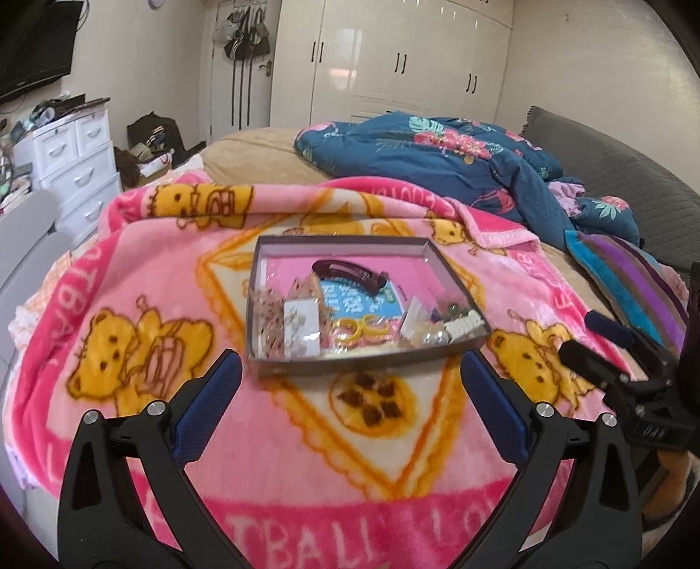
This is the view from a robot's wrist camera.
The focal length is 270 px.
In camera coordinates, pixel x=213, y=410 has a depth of 8.1 cm.
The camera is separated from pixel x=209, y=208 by 43.8 cm.
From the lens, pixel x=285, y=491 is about 17.6 cm away.
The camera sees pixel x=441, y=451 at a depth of 22.1 cm.
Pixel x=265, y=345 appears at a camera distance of 27.5 cm.
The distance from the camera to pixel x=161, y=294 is 31.9 cm.
